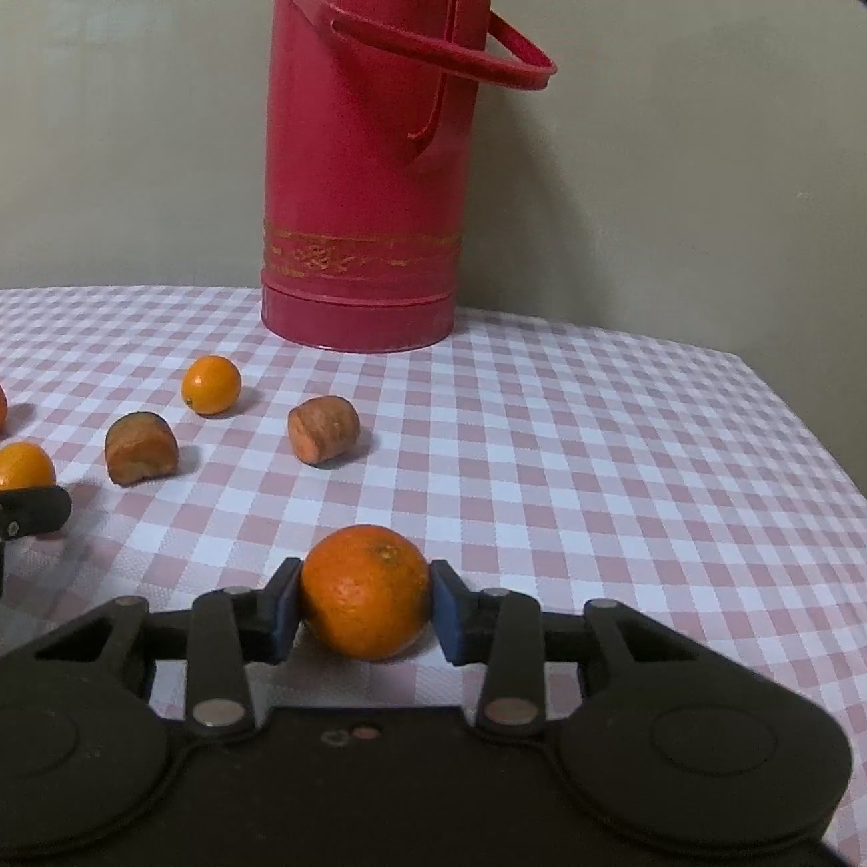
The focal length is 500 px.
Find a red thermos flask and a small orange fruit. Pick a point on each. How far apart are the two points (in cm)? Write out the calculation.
Red thermos flask: at (373, 85), depth ≈ 23.4 cm
Small orange fruit: at (365, 582), depth ≈ 12.1 cm
Gap across the image ≈ 24.7 cm
Depth gap = 23.4 - 12.1 = 11.3 cm
Distance = sqrt(gap across the image^2 + depth gap^2) = sqrt(24.7^2 + 11.3^2) = 27.2 cm
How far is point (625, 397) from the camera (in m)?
0.32
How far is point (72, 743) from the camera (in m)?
0.04
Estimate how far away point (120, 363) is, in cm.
30.9
